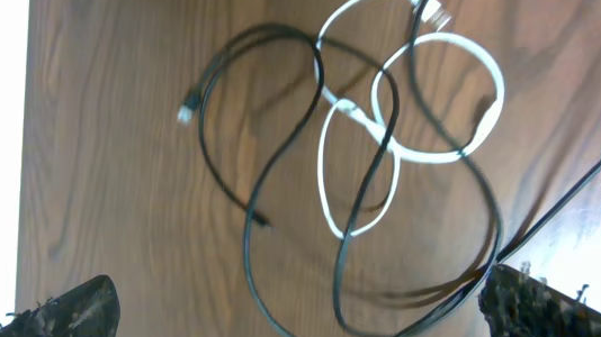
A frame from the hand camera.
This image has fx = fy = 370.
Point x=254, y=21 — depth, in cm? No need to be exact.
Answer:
~36 cm
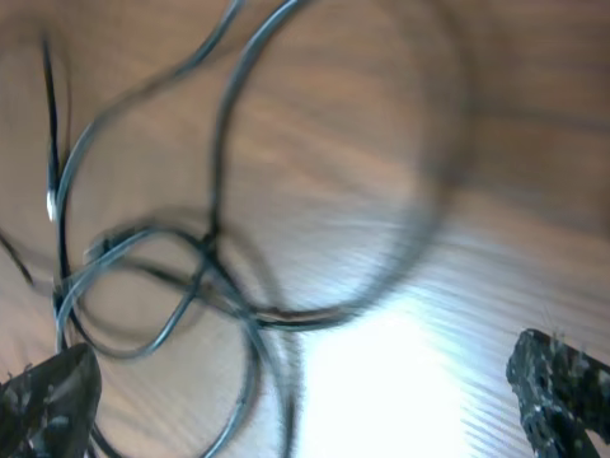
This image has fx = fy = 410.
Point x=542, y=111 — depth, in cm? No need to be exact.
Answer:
~13 cm
